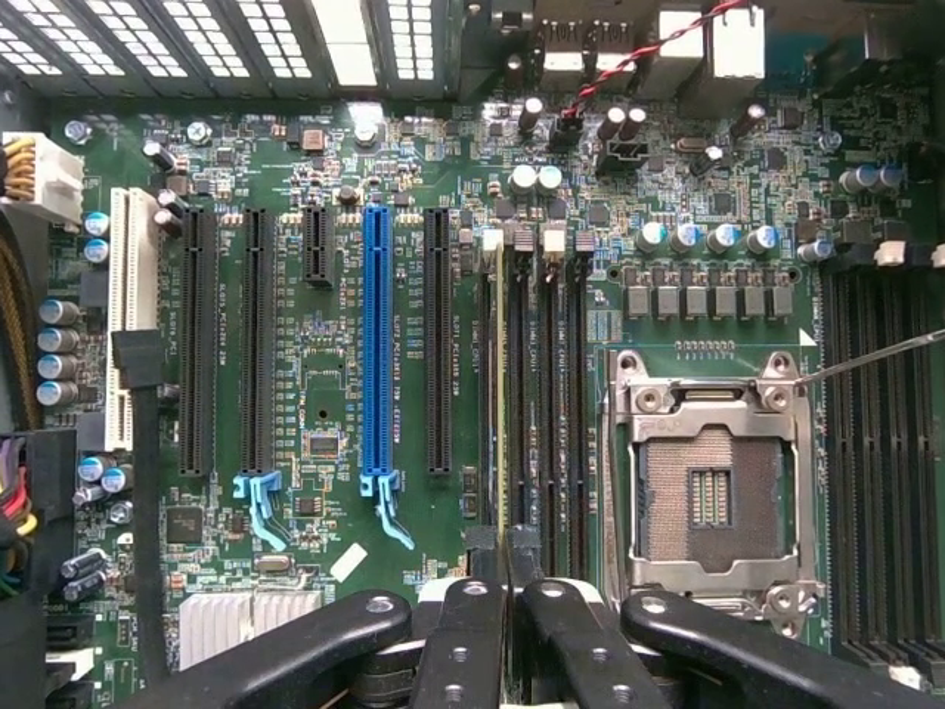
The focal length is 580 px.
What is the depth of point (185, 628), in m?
0.19
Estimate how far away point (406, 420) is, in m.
0.20
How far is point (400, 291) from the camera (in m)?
0.21
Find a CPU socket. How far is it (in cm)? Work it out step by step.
Position in the image: (719, 532)
Endpoints: (630, 498), (813, 486)
Apparent span = √((813 - 630)² + (498 - 486)²) = 183 px
Actual span ≈ 6.7 cm
Depth = focal length × actual span / apparent span = 580 × 6.7 / 183 = 21.2 cm
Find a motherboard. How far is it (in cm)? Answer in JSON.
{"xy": [415, 309], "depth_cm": 20.7}
